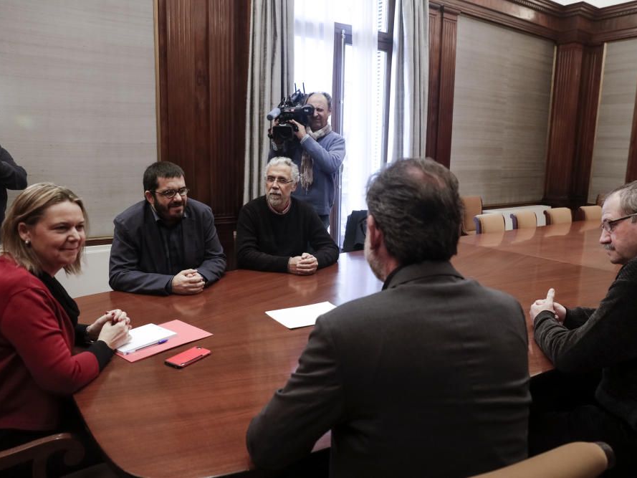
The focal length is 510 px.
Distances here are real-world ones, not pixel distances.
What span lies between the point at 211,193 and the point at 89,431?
115 inches

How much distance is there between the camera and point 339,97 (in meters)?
4.57

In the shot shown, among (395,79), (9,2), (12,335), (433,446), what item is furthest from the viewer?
(395,79)

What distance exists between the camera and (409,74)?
483cm

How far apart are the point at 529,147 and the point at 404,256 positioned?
6368 mm

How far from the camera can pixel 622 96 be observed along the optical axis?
6.40 metres

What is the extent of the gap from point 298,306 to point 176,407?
0.80 m

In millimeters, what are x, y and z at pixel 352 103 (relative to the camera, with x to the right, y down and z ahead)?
(304, -1222, 4616)

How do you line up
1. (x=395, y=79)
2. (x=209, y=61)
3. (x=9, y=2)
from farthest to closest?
(x=395, y=79) > (x=209, y=61) > (x=9, y=2)

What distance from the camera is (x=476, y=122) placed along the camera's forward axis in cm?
588

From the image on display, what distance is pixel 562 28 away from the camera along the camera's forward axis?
6516mm

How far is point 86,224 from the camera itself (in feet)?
5.11

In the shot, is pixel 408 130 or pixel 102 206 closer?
pixel 102 206

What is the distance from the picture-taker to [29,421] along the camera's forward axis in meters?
1.32

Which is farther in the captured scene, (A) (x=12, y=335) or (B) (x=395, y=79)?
(B) (x=395, y=79)

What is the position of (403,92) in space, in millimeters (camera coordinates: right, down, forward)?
(806, -1392, 4871)

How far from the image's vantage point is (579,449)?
839 millimetres

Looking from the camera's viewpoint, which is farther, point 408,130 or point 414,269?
point 408,130

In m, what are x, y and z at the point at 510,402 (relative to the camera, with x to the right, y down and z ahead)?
(0.35, 0.30, 0.93)

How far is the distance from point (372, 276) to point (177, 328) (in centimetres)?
101

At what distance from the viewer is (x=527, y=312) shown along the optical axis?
1941 mm

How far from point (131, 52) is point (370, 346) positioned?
10.7ft

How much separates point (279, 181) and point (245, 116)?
1431 millimetres
